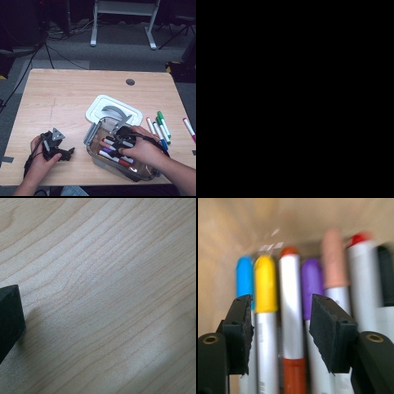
**Question:** How far is the surface at (218, 243) beyond the markers at pixel (291, 320) as seen from the camera? Use centimeters.
**Answer:** 2.9 centimeters

**Question:** What's the range from the camera to the surface at (225, 378)? Use centimeters.
**Answer:** 4.9 centimeters

**Question:** Compute the norm of the vector from the markers at pixel (291, 320) to the surface at (265, 283). Use centimeters.
**Answer:** 3.6 centimeters

**Question:** the depth at the surface at (376, 253)? Use centimeters.
**Answer:** 14.3 centimeters

**Question:** How far is the surface at (265, 283) from where the picture was taken? Use centimeters.
**Answer:** 13.9 centimeters

**Question:** I'm trying to figure out if the surface at (220, 250) or the surface at (296, 280) is closer to the camera. Which?
**Answer:** the surface at (296, 280)

**Question:** Find the distance between the surface at (386, 318) and the camera. Use centimeters.
**Answer:** 13.8 centimeters

